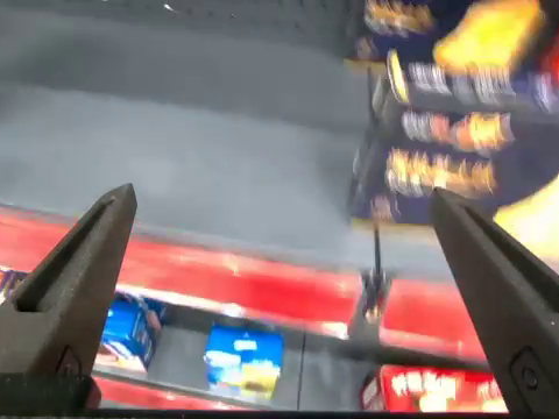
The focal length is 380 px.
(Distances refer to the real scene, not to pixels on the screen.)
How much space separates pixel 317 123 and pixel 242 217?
12.8cm

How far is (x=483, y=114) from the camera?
0.678ft

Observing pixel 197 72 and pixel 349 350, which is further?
pixel 349 350

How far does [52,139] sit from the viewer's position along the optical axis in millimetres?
310

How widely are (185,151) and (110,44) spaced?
194 millimetres

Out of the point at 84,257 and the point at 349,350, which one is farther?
the point at 349,350

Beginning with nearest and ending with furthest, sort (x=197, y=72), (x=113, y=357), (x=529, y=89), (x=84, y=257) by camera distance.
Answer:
(x=84, y=257)
(x=529, y=89)
(x=197, y=72)
(x=113, y=357)

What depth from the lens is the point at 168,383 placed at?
1.927 ft

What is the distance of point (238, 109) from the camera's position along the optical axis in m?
0.354

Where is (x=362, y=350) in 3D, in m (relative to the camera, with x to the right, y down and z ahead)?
(0.139, 0.240, 0.656)

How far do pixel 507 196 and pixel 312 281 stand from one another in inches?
5.22

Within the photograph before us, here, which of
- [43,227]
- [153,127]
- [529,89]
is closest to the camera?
[529,89]

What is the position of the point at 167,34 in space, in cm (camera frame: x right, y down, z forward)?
(-12.9, -20.1, 42.7)

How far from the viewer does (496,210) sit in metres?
0.254

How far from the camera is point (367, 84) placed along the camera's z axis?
39.8 cm

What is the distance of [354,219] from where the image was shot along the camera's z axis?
0.277m

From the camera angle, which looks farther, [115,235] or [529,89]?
[529,89]

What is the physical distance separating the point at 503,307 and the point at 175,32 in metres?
0.444

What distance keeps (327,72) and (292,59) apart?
41 millimetres

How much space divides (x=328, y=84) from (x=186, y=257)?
238mm

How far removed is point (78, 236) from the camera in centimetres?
9.1

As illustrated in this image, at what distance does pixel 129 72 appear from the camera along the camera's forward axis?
37.8 centimetres

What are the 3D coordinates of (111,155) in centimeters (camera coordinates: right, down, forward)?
(-13.8, -4.4, 30.3)
